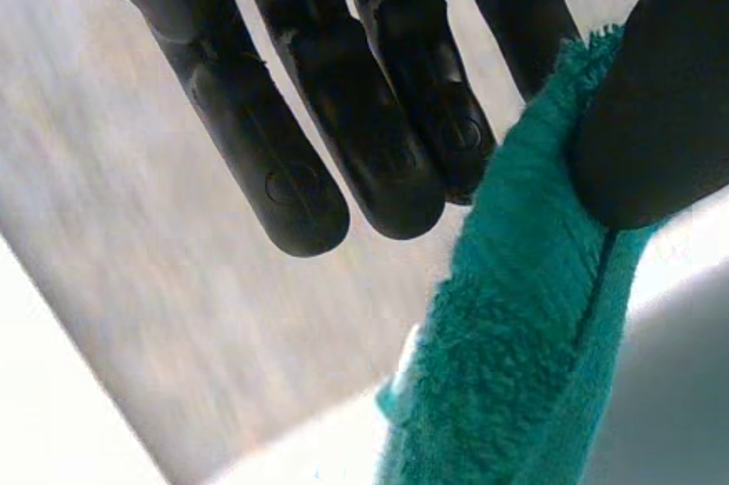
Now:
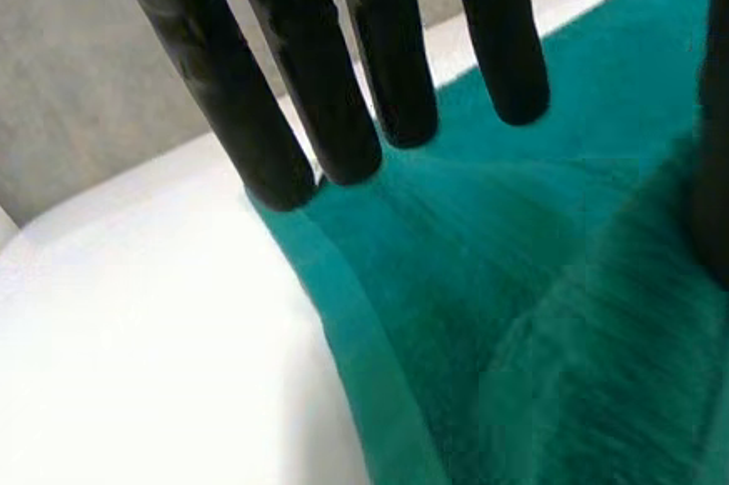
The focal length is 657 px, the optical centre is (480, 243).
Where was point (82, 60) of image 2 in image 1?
[250, 340]
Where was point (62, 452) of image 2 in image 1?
out of view
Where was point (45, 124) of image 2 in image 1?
[213, 400]
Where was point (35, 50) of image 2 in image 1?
[211, 335]
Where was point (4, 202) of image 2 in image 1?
[171, 479]
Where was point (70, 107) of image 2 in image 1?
[236, 383]
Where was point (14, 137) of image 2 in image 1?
[185, 414]
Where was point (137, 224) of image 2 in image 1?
out of view
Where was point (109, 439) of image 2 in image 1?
out of view
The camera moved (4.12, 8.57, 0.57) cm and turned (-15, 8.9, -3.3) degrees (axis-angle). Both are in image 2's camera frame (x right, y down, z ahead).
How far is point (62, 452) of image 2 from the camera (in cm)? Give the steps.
In image 1: out of view, so can't triangulate
Estimated depth ≈ 26.5 cm
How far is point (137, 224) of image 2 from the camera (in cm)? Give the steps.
In image 1: out of view, so can't triangulate
Estimated depth ≈ 48.5 cm
